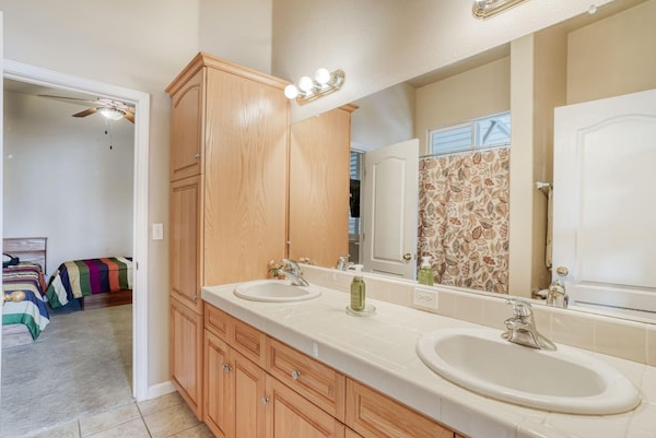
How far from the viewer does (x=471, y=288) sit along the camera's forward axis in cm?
130

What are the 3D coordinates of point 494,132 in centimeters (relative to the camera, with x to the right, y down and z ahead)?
(66, -34, 127)

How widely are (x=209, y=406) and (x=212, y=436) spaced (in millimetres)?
242

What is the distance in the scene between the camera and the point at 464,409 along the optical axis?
690 millimetres

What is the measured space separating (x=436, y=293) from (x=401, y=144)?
0.73 m

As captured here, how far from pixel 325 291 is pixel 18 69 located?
6.85 ft

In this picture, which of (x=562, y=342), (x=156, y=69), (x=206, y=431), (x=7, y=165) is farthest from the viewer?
(x=7, y=165)

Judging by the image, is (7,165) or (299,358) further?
(7,165)

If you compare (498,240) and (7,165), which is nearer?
(498,240)

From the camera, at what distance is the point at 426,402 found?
755 mm

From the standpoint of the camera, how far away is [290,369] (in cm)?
118

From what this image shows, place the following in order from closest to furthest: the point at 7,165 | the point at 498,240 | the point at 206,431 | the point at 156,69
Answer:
the point at 498,240
the point at 206,431
the point at 156,69
the point at 7,165

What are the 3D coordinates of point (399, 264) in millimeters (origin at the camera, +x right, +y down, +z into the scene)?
(352, 225, 1583)

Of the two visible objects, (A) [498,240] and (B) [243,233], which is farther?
(B) [243,233]

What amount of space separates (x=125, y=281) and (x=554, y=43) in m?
5.26

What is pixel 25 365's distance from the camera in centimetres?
277

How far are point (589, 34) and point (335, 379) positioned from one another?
1.37 m

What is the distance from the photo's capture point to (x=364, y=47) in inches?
69.8

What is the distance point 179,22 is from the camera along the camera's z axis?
231 cm

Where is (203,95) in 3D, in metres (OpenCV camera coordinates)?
(-0.70, -0.70, 1.82)

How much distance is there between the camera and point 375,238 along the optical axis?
5.65 feet

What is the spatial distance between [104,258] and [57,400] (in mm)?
3573

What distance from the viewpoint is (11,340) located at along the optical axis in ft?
10.4
